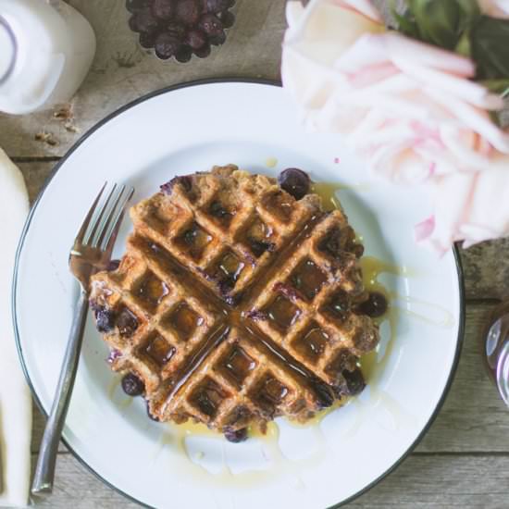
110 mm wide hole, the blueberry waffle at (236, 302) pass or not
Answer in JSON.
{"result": false}
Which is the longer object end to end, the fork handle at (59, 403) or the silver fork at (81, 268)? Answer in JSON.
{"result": "silver fork"}
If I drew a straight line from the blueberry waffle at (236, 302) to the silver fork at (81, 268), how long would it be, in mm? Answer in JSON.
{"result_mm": 98}
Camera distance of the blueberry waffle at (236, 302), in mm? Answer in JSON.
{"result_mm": 614}
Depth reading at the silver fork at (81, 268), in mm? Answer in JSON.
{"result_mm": 643}
